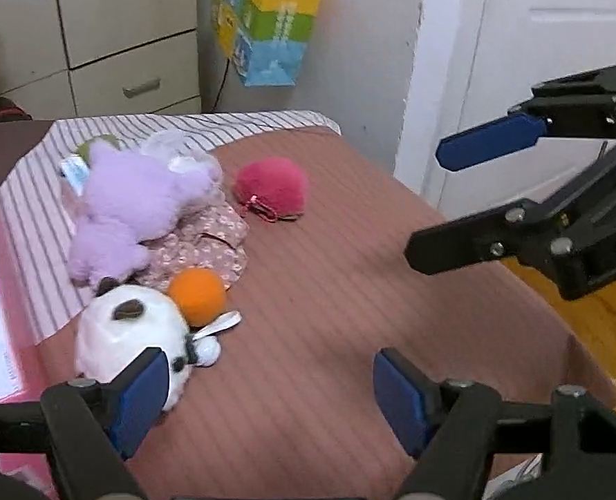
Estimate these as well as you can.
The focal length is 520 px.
In this image, the depth of the point at 333,384 is roughly 32.7 cm.
The segment joining the point at 608,328 and the point at 511,448 has a length of 144.7 cm.
The nearer to the camera, of the point at 608,328 and the point at 511,448, is the point at 511,448.
By my estimate, the point at 517,16 is 80.9 cm from the camera.
The camera is separated from the point at 86,474 by 6.5 cm.
Comparing how far the point at 388,263 and the point at 540,190 are from the camera, the nearer is the point at 388,263.
